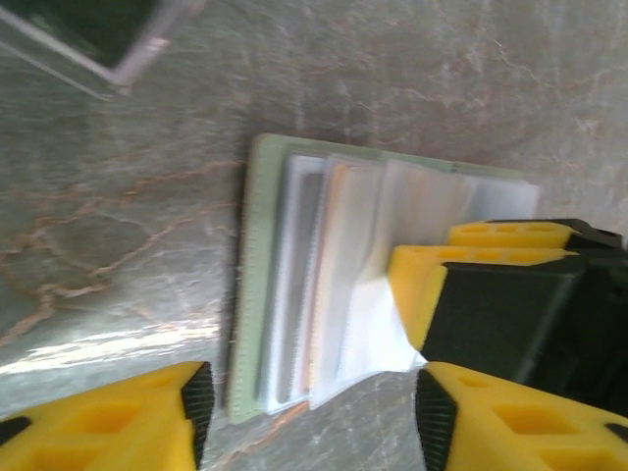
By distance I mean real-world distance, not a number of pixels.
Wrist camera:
Question: Work out how far pixel (x=174, y=306) is from pixel (x=161, y=253). A rough figure will do.
Answer: approx 19 millimeters

Question: depth check: pixel (x=540, y=36) vs pixel (x=174, y=306), which is farther
Answer: Pixel (x=540, y=36), I'd say.

Question: From the camera, how far is pixel (x=199, y=284)? A rough figure will do.
Answer: Roughly 125 millimeters from the viewpoint.

